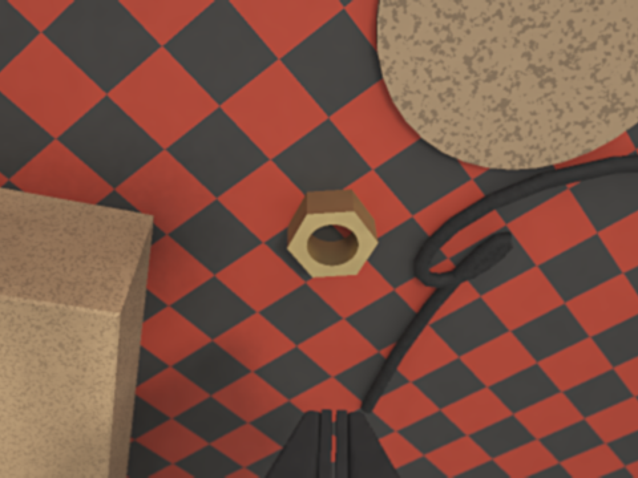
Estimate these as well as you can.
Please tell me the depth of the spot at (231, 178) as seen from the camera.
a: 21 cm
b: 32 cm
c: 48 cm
a: 21 cm
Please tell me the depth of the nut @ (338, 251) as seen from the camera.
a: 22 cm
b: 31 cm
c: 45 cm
a: 22 cm
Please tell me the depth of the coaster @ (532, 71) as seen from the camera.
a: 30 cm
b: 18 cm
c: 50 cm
b: 18 cm
